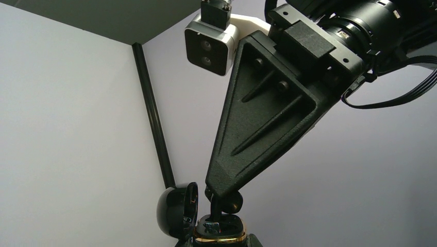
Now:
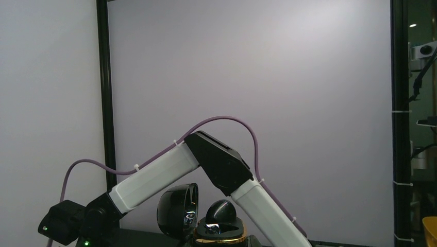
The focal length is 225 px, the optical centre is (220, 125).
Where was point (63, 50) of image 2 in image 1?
[109, 104]
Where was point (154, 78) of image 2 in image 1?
[202, 109]
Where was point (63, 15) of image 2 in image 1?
[103, 70]
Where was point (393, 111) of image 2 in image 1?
out of view
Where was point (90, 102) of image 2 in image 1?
[145, 149]
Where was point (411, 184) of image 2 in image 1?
out of view
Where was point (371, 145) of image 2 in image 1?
out of view
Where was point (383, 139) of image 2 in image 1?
out of view
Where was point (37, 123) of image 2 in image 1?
[97, 185]
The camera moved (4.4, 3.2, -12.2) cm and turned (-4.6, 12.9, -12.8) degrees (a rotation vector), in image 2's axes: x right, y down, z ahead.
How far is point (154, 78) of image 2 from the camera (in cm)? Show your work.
Match in image 1: (202, 109)
Lens distortion: small
With the camera's turn undone = (202, 109) rotated by (4.6, -12.9, 12.8) degrees = (156, 80)
Disparity in x = 156 − 154 = 2 px, too small to triangulate
Estimated depth ≈ 86.7 cm
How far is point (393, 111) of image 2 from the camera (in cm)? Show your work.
Match in image 1: out of view, so can't triangulate
Estimated depth ≈ 64.1 cm
